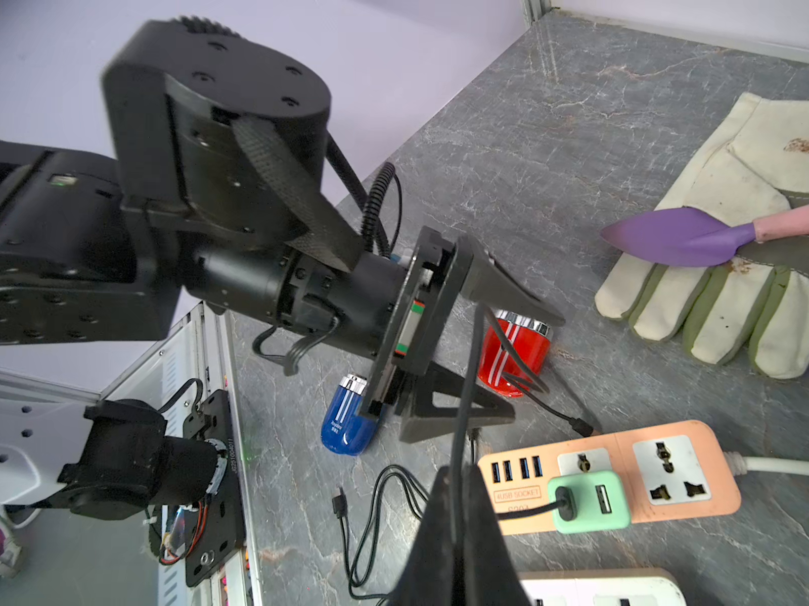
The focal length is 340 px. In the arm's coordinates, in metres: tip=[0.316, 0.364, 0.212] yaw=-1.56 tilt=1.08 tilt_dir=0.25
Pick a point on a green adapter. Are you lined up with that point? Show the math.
Green adapter: at (600, 510)
Where the gripper would land if lowered straight down: (565, 512)
Gap right in the image ≈ 0.030 m
Gap up in the image ≈ -0.001 m
Image right, in the arm's axes = (cos(yaw), sin(yaw)) = (cos(-1.56), sin(-1.56)) = (0.011, -1.000)
Image up, in the arm's axes = (-sin(yaw), cos(yaw)) = (1.000, 0.011)
Move = gap right · image right + gap up · image up = 0.030 · (0.011, -1.000) + (-0.001) · (1.000, 0.011) = (-0.001, -0.030) m
New position = tip + move = (0.316, 0.364) + (-0.001, -0.030) = (0.315, 0.334) m
Distance to move = √((-0.001)² + (-0.030)²) = 0.030 m
Lined up (within 0.02 m)? 0.030 ≥ 0.02, so no
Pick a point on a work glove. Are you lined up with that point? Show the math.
Work glove: at (782, 156)
Where the gripper would land if lowered straight down: (565, 512)
Gap right in the image ≈ 0.225 m
Gap up in the image ≈ 0.246 m
Image right, in the arm's axes = (cos(yaw), sin(yaw)) = (cos(-1.56), sin(-1.56)) = (0.011, -1.000)
Image up, in the arm's axes = (-sin(yaw), cos(yaw)) = (1.000, 0.011)
Move = gap right · image right + gap up · image up = 0.225 · (0.011, -1.000) + 0.246 · (1.000, 0.011) = (0.248, -0.222) m
New position = tip + move = (0.316, 0.364) + (0.248, -0.222) = (0.564, 0.142) m
Distance to move = √(0.248² + (-0.222)²) = 0.333 m
Lined up (within 0.02 m)? 0.333 ≥ 0.02, so no
